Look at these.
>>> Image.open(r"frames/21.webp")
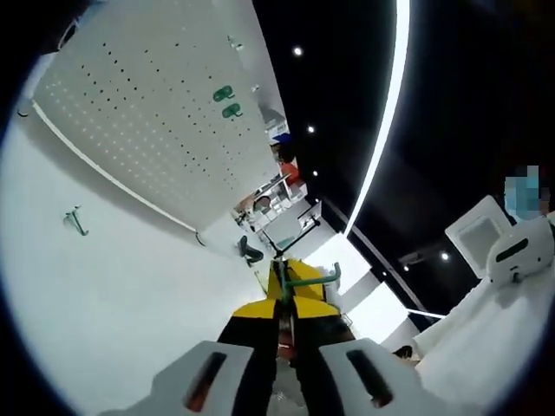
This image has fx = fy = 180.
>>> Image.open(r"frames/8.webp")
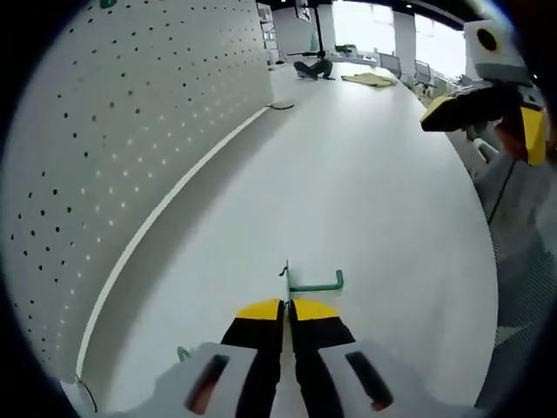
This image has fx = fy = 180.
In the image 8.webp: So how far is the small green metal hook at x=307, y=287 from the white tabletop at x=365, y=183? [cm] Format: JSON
{"estimate_cm": 13.1}
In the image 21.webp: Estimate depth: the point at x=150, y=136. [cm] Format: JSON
{"estimate_cm": 28.2}
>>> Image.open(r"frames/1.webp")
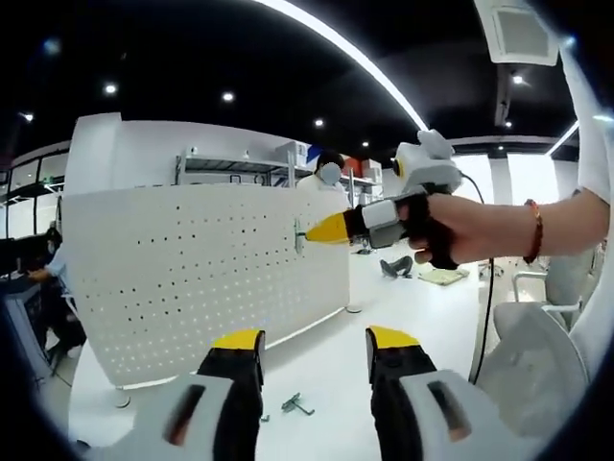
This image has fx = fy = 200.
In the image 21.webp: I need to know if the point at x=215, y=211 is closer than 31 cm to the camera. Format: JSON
{"estimate": false}
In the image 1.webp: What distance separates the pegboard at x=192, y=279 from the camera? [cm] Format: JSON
{"estimate_cm": 31.2}
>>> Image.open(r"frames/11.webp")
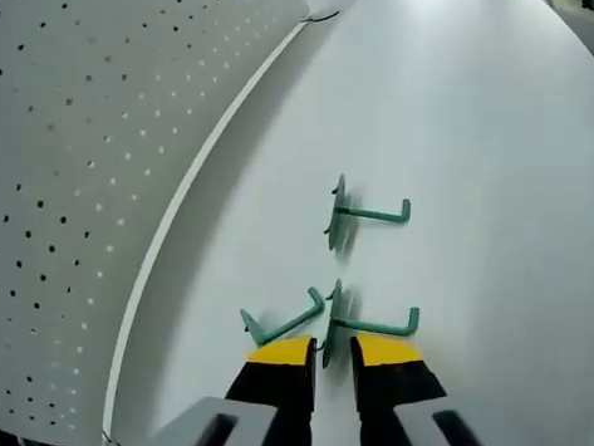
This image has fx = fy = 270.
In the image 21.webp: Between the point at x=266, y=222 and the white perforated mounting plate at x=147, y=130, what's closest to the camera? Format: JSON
{"estimate": "white perforated mounting plate at x=147, y=130"}
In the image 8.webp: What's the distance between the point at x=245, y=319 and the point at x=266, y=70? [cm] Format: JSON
{"estimate_cm": 45.5}
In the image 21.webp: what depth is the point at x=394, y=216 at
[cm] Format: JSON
{"estimate_cm": 315.4}
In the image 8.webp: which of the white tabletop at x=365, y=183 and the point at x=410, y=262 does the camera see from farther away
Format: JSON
{"estimate": "white tabletop at x=365, y=183"}
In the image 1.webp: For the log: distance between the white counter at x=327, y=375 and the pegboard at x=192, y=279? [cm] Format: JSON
{"estimate_cm": 31.2}
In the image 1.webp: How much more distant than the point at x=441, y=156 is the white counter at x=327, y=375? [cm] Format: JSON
{"estimate_cm": 14.8}
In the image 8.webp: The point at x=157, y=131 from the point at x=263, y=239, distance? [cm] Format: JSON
{"estimate_cm": 18.2}
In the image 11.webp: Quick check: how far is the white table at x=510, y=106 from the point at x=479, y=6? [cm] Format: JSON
{"estimate_cm": 24.2}
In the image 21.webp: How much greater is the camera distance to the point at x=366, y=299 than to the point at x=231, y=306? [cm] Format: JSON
{"estimate_cm": 411.0}
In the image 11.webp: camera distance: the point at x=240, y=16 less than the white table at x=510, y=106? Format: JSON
{"estimate": false}
